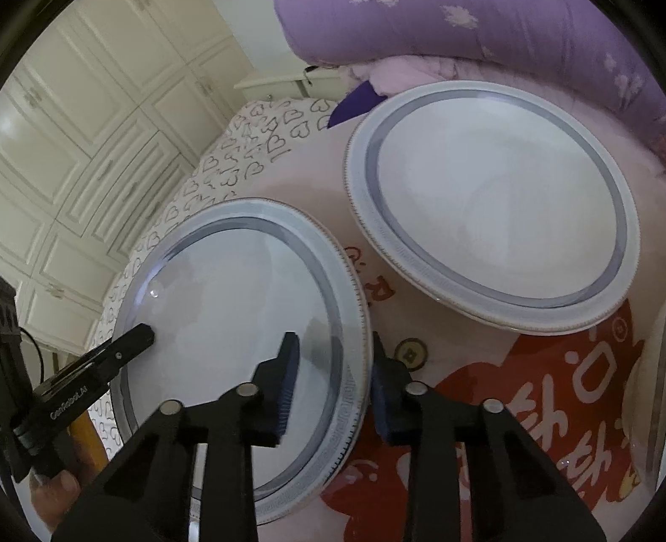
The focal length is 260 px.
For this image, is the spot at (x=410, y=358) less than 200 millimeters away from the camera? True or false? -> true
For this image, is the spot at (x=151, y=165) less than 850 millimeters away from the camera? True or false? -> false
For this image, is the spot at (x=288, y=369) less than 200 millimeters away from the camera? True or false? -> true
